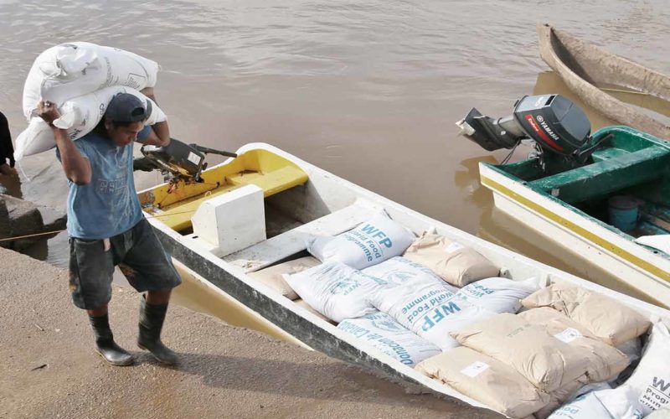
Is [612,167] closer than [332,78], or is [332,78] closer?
[612,167]

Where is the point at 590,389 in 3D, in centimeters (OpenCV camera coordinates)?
(135, 95, 384)

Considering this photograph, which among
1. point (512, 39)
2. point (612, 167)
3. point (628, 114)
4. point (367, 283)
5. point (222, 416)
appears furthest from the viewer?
point (512, 39)

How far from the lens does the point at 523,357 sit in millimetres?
3803

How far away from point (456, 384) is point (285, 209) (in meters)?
3.45

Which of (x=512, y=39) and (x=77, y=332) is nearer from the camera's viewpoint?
(x=77, y=332)

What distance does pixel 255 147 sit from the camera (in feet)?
23.1

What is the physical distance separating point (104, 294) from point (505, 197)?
449 centimetres

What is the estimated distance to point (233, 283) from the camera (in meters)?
5.18

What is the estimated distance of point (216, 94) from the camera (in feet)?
37.1

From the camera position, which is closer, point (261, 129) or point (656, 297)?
point (656, 297)

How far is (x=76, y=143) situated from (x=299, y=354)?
5.14ft

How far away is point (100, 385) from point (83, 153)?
1133mm

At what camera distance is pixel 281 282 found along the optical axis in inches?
206

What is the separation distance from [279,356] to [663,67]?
10.9 meters

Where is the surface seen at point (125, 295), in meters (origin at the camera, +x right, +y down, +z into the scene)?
(-1.31, 0.53, 4.50)

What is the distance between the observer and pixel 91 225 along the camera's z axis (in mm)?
3242

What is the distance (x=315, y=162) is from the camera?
9.00 metres

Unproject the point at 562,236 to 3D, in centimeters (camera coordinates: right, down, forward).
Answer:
(202, 24, 641)

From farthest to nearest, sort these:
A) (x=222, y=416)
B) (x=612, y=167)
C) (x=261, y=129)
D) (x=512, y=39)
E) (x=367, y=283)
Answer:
(x=512, y=39) > (x=261, y=129) > (x=612, y=167) > (x=367, y=283) > (x=222, y=416)

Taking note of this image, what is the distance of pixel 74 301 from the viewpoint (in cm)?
334

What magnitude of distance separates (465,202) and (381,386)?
4.73 meters

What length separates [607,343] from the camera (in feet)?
13.4
